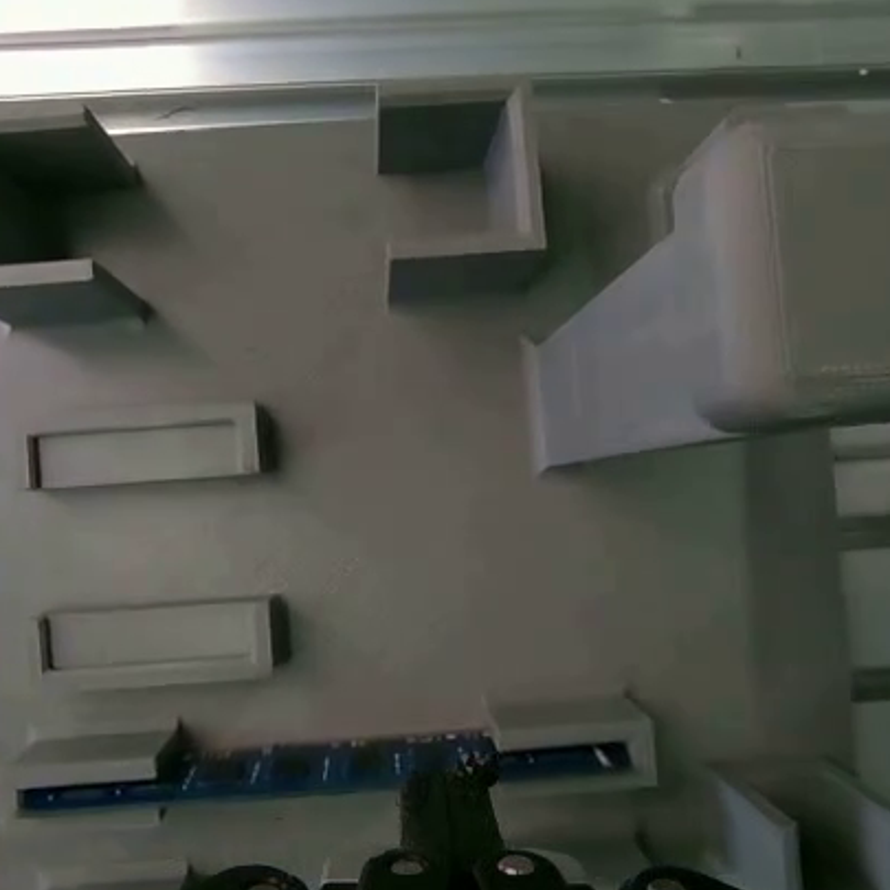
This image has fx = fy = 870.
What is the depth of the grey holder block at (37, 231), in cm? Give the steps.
Actual span: about 4.8 cm
Edge pixels: (29, 119), (44, 327)
Span in the image = sqrt((44 - 29)^2 + (327 - 119)^2) = 209 px
Depth = focal length * actual span / span in the image = 870 * 4.8 / 209 = 20.0 cm
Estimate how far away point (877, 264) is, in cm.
7.9
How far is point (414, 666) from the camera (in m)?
0.21
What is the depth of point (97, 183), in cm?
21.1
